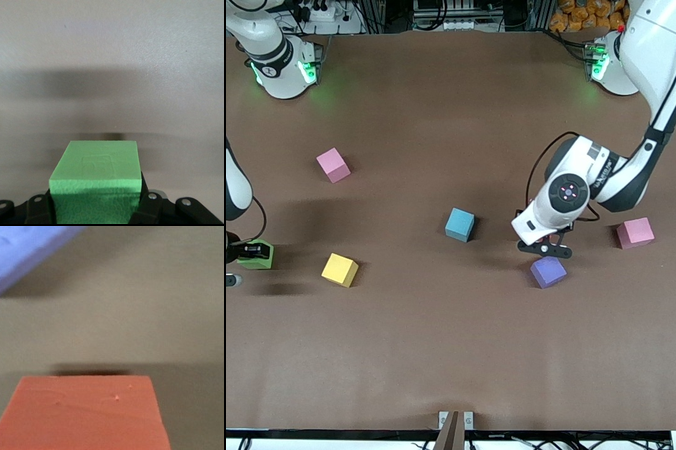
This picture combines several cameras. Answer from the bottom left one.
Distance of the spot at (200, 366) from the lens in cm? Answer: 18.6 cm.
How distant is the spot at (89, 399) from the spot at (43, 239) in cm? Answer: 7.0 cm.
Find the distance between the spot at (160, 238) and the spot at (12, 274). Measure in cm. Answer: 8.0 cm.
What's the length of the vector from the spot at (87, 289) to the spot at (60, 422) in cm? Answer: 7.1 cm.
